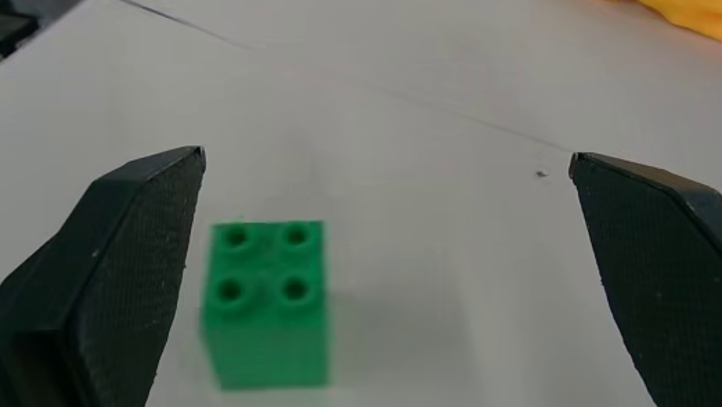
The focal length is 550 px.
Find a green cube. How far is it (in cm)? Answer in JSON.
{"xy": [263, 313], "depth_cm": 12.7}
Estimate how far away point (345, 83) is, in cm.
25.9
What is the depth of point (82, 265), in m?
0.062
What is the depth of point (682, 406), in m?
0.070
